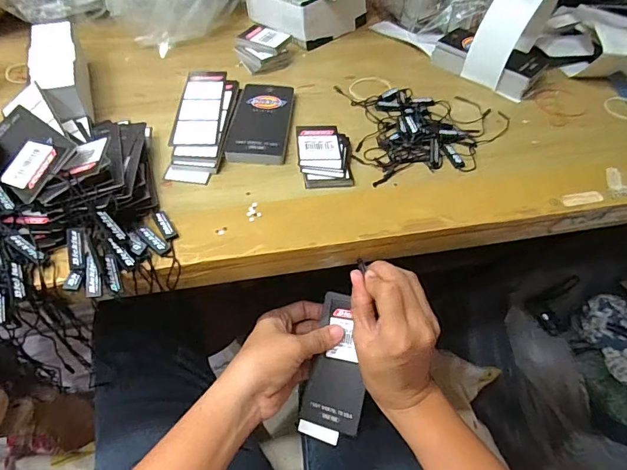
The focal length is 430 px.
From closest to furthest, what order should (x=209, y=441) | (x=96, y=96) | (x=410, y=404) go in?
(x=209, y=441), (x=410, y=404), (x=96, y=96)

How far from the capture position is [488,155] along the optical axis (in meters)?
0.39

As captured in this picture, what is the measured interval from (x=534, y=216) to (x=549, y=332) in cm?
55.5

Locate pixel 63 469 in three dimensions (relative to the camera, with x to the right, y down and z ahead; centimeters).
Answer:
(-25.1, 23.7, 43.7)

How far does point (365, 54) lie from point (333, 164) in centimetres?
20.5

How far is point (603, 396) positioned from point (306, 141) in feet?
2.34

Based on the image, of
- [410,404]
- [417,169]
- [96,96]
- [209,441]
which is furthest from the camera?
[96,96]

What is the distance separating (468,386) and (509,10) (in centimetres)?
49.4

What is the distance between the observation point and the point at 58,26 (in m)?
0.43

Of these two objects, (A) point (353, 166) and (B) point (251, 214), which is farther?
(A) point (353, 166)

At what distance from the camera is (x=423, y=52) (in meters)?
0.51

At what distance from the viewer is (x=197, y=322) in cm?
55.4

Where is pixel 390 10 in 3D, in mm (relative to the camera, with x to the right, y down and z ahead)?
(100, -289, 559)

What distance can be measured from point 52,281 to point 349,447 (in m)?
0.30

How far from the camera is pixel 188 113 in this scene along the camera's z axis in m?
0.39

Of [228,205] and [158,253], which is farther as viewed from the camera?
[228,205]

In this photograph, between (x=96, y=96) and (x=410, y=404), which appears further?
(x=96, y=96)

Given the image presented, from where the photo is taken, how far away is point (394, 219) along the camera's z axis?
13.25 inches

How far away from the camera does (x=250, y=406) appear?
0.31 meters

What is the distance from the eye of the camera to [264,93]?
1.407 ft

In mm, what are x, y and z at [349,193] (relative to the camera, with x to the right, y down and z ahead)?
(29, -34, 352)

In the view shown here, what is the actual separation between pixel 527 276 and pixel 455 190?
1.885 feet

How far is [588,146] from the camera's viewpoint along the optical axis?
411mm
